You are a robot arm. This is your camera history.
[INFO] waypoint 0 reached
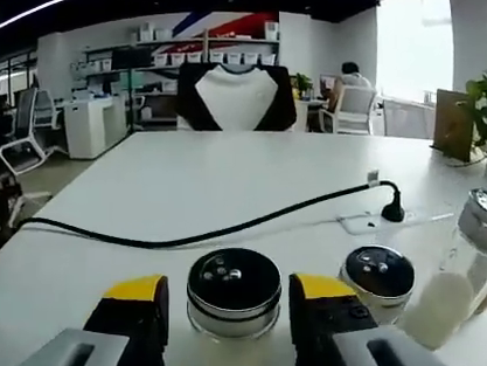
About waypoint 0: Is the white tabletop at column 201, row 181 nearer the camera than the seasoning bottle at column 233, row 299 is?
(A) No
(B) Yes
A
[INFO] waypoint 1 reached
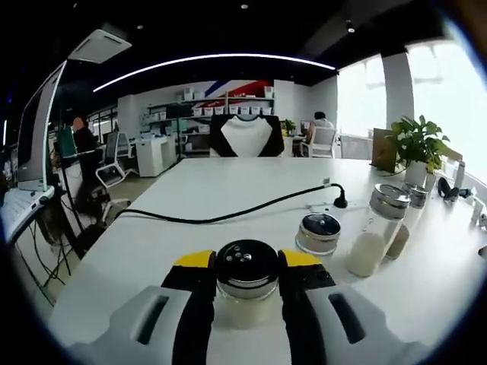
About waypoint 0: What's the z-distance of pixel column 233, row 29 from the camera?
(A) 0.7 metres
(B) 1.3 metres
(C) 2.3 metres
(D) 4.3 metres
D
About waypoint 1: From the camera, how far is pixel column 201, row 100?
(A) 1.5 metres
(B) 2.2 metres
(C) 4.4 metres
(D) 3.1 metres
C
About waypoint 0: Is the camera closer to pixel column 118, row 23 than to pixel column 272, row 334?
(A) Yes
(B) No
B
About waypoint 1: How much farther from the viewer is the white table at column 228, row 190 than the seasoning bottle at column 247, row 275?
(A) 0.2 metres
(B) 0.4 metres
B
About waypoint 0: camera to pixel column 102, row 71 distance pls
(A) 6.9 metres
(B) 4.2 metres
B
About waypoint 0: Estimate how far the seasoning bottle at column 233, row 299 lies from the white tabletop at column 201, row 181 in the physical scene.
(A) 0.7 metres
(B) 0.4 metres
B
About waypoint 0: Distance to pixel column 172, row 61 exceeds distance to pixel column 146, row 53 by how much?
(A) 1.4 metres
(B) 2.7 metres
A
